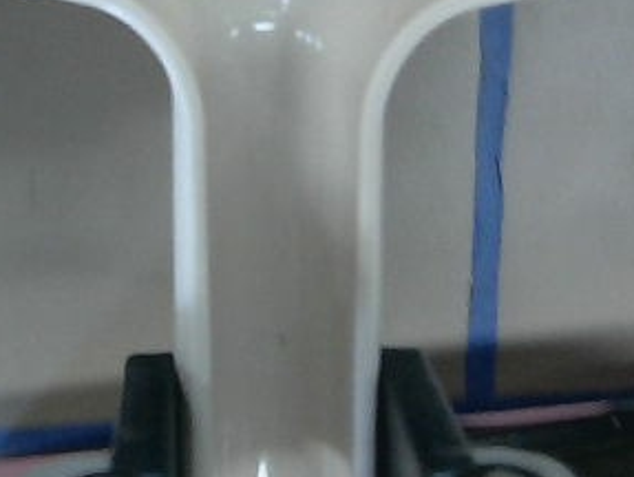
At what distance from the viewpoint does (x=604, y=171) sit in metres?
0.378

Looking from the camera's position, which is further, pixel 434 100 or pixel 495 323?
pixel 495 323

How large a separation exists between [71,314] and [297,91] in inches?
9.33

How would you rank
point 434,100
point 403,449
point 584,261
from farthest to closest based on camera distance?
point 584,261
point 434,100
point 403,449

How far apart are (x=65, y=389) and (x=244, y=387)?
0.797 ft

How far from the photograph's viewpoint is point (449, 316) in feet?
1.286

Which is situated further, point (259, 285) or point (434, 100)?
point (434, 100)

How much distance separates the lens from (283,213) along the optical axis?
0.155m

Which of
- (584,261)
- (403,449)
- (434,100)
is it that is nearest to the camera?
(403,449)

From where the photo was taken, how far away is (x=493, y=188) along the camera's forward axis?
37.5 cm

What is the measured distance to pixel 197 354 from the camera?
153 millimetres

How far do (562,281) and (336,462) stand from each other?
25.1 cm

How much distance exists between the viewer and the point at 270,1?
157 millimetres

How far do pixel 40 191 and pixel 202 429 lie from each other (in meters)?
0.218

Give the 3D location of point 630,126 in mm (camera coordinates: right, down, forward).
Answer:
(109, -39, 373)

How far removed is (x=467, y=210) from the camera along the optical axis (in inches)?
14.85

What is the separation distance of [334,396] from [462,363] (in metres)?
0.250

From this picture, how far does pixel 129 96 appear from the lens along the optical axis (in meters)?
0.344

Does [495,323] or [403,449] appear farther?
[495,323]

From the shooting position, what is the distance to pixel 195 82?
0.488 feet

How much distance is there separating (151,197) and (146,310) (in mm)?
44

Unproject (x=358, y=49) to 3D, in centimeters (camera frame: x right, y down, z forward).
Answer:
(0.6, -2.8, 15.3)

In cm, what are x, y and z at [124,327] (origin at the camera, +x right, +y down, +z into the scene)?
(-7.0, 3.3, 37.5)
